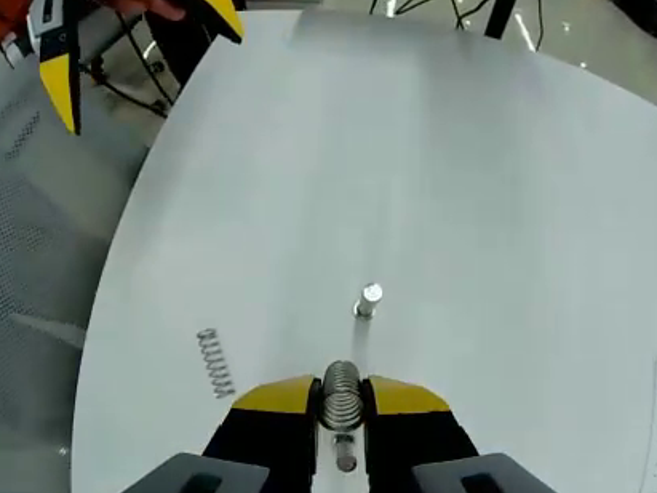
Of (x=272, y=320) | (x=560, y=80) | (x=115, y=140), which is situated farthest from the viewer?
(x=560, y=80)

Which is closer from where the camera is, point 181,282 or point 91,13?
point 181,282

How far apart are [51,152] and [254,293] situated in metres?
0.231

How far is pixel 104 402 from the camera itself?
218mm

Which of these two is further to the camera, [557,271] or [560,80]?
[560,80]

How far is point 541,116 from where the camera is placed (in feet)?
1.082

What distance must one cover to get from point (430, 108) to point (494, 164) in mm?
90

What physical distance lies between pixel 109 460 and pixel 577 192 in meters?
0.520

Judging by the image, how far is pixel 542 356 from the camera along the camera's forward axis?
23.2 centimetres

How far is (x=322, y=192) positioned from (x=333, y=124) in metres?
0.080

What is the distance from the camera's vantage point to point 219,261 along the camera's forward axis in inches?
10.44

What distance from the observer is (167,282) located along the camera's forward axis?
0.847 ft

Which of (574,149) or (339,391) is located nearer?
(339,391)

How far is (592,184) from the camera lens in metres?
0.294

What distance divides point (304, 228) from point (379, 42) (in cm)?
27.5

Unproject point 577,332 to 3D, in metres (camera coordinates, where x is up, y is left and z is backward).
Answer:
(-0.080, -0.223, -0.237)

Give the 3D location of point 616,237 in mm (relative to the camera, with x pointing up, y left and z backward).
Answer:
(6, -312, -270)

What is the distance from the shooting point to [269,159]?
30.2 centimetres

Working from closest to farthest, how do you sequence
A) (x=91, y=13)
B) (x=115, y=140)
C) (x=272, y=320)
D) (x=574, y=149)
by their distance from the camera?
1. (x=272, y=320)
2. (x=115, y=140)
3. (x=574, y=149)
4. (x=91, y=13)

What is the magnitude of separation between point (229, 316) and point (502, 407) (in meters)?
0.225

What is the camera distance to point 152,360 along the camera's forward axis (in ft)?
0.767

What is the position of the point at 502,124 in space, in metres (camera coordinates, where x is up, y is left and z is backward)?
(0.134, -0.193, -0.322)

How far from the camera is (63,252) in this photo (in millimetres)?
252
